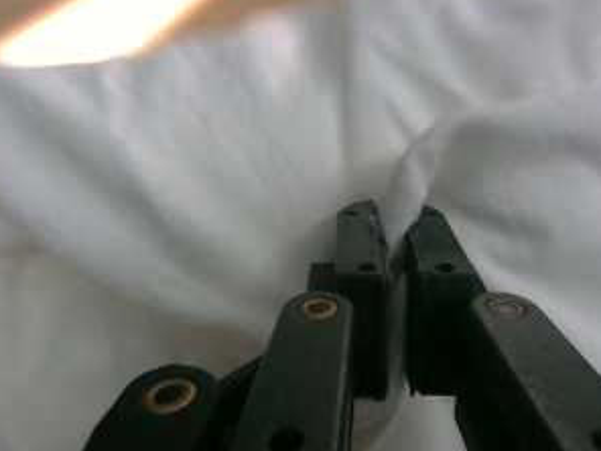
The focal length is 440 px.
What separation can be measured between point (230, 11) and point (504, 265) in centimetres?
17.6

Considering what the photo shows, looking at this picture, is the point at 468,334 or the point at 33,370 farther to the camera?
the point at 33,370

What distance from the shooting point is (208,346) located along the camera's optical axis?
11.0cm

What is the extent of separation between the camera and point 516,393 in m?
0.052

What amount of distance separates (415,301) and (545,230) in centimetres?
8.3

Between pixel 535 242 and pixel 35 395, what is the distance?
0.141 meters

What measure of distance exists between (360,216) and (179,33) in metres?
0.150

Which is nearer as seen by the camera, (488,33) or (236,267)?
(236,267)

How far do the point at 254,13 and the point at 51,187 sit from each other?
143 mm

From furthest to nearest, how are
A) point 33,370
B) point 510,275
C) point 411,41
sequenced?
point 411,41 → point 510,275 → point 33,370

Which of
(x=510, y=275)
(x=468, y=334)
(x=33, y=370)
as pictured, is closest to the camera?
(x=468, y=334)

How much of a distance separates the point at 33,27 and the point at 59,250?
0.433 ft

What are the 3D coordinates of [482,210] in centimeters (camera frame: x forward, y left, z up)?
(13.9, -6.0, 0.5)

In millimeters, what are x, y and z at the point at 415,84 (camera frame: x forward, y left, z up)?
(162, -44, 53)

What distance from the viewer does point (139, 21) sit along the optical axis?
0.207 m

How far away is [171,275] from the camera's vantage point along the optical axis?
0.380ft

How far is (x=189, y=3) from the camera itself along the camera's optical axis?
0.218m

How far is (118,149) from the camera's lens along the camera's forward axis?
0.129 m

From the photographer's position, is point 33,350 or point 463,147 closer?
point 33,350

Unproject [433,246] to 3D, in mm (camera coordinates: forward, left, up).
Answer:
(84, -26, -4)

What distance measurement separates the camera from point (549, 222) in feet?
0.450

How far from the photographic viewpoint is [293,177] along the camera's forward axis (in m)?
0.139

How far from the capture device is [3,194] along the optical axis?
0.390 feet
